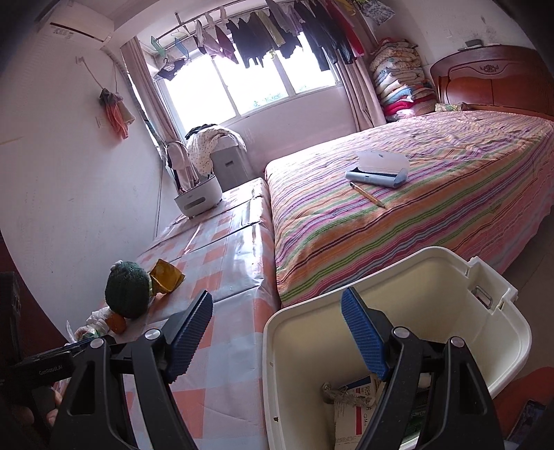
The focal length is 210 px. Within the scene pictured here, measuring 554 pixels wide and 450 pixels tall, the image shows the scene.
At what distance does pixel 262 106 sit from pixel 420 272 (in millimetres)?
2783

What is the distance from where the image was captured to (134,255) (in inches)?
37.26

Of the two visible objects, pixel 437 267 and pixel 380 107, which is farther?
pixel 380 107

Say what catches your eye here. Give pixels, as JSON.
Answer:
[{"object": "white bin", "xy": [485, 331]}, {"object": "small box", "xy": [348, 425]}]

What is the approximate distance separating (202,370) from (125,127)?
149.5cm

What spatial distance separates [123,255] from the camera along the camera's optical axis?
856 millimetres

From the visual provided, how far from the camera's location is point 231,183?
2.183 m

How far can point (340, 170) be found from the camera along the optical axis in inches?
23.07

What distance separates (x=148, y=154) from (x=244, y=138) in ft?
4.782

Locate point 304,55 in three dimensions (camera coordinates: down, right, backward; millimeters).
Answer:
(-2407, 373, -2069)

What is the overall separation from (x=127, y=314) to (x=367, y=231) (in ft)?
1.438

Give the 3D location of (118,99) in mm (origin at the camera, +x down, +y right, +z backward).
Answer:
(-892, -1039, -885)

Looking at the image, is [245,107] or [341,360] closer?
[341,360]

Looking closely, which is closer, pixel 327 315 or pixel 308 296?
pixel 327 315

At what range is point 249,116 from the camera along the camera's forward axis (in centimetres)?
240.8

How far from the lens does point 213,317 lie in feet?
0.825

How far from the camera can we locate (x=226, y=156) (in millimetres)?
2070

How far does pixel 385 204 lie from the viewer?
12.56 inches
